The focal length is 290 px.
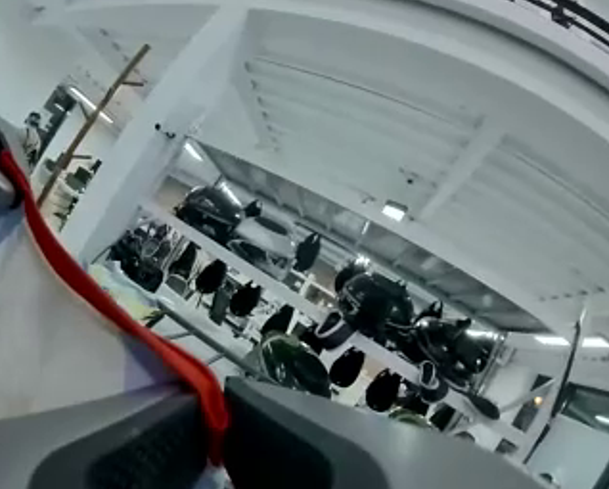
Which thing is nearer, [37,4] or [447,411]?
[447,411]

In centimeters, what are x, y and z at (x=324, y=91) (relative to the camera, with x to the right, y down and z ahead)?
(20.8, -123.5, 224.5)

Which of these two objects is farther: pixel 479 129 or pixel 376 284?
pixel 479 129

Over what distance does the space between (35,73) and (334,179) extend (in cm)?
461.9

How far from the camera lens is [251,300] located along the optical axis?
1.71m

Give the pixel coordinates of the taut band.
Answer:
[90,302]

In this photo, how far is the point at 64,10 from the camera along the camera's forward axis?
1790mm

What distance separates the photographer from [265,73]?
2.34 metres

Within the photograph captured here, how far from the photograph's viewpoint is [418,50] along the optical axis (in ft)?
4.15

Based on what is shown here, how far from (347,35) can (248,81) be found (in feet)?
4.68

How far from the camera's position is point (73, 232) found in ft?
3.71

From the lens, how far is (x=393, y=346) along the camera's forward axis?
111.9 centimetres

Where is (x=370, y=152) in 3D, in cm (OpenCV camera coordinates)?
(64.9, -86.2, 276.5)

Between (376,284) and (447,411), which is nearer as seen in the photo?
(376,284)

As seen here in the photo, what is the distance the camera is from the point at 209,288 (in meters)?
1.75

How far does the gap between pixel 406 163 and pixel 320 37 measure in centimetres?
149.8

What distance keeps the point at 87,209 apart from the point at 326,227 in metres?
1.34

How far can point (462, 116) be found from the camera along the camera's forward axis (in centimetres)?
180.7
